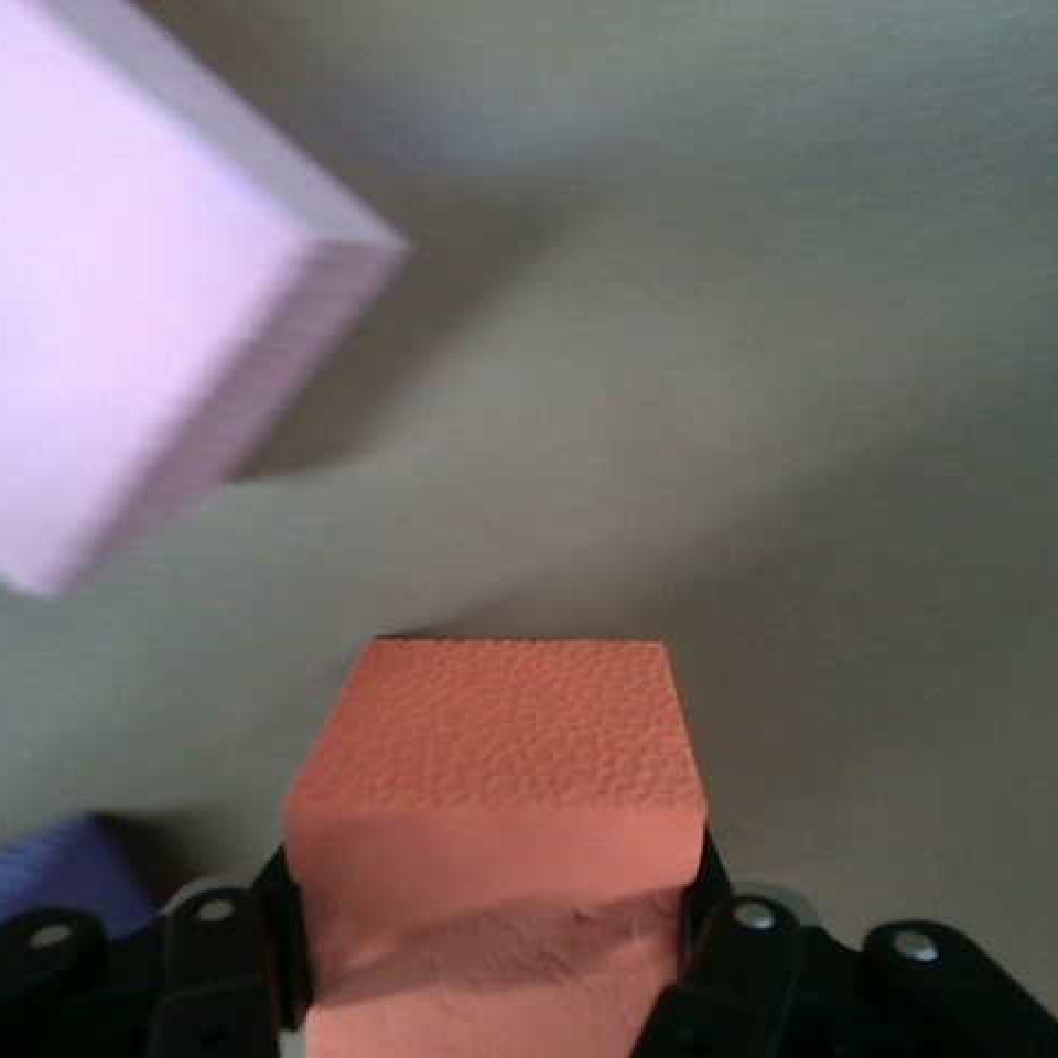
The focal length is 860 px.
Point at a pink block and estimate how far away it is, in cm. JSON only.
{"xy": [104, 274], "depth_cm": 9.5}
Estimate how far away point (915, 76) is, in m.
0.140
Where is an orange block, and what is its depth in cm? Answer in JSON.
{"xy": [497, 803], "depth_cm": 12.1}
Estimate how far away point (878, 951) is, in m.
0.105
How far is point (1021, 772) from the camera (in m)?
0.179
